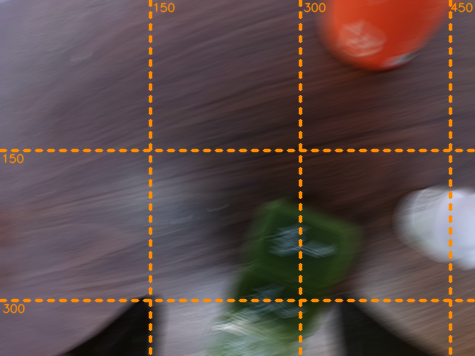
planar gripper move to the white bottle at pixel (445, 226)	Right by 7.2 cm; up by 4.3 cm
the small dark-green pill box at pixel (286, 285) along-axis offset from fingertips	0.8 cm
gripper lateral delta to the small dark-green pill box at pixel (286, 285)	Right by 1.7 cm
